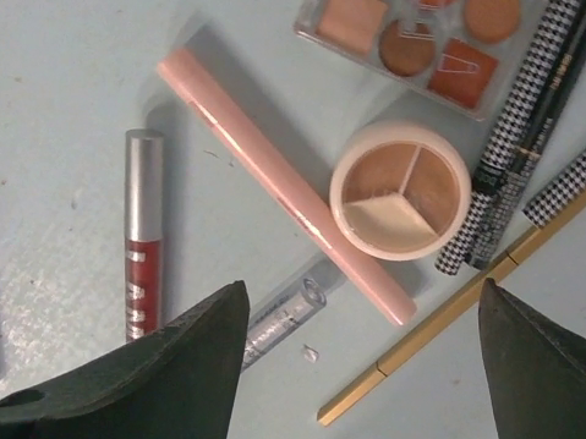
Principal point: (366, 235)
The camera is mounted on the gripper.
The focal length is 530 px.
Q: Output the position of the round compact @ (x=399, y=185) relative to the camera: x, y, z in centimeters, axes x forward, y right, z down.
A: (18.6, 1.2, -1.8)
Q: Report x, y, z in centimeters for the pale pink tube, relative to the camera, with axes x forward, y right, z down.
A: (17.4, -6.0, -5.4)
